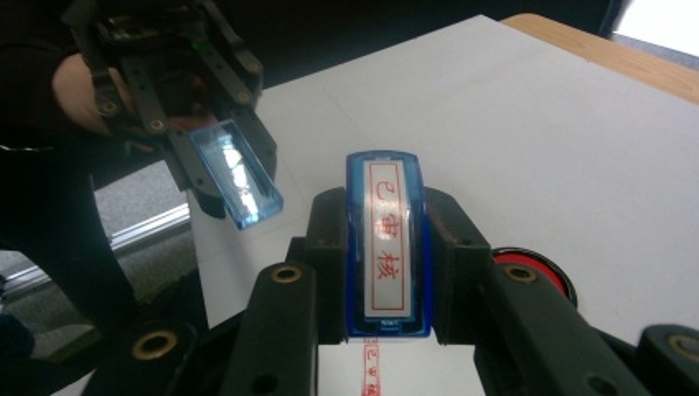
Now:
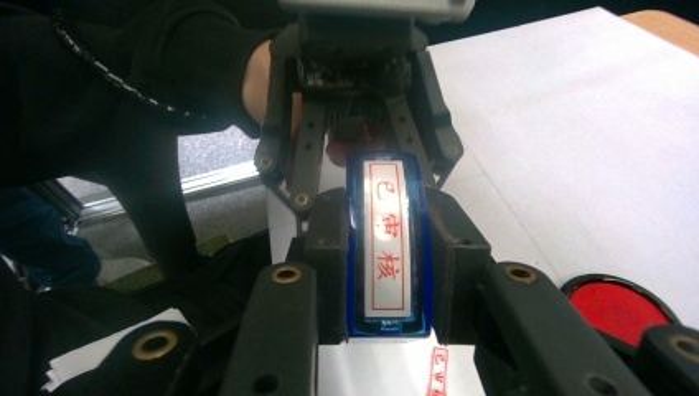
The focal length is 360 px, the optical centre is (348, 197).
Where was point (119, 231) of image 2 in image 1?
[54, 299]
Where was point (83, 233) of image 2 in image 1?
[10, 309]
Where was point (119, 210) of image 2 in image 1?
[47, 277]
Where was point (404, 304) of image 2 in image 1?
moved
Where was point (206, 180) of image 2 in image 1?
[147, 227]
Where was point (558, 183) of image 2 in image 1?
[462, 174]
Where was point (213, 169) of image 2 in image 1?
[153, 214]
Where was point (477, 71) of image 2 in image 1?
[383, 83]
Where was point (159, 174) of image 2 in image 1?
[78, 227]
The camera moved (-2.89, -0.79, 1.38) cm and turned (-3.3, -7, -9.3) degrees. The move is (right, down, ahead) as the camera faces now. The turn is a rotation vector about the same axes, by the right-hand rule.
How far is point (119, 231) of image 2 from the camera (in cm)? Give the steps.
Match in image 1: (54, 299)
Lens distortion: small
With the camera's turn undone = (54, 299) rotated by (3.3, 7, 9.3) degrees = (114, 229)
Parallax in x = 114 − 119 = -5 px, too small to triangulate
Depth ≈ 128.8 cm
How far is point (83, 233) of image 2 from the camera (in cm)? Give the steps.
Match in image 1: (10, 309)
Lens distortion: small
With the camera's turn undone = (10, 309) rotated by (3.3, 7, 9.3) degrees = (77, 231)
Parallax in x = 77 − 83 = -6 px, too small to triangulate
Depth ≈ 130.1 cm
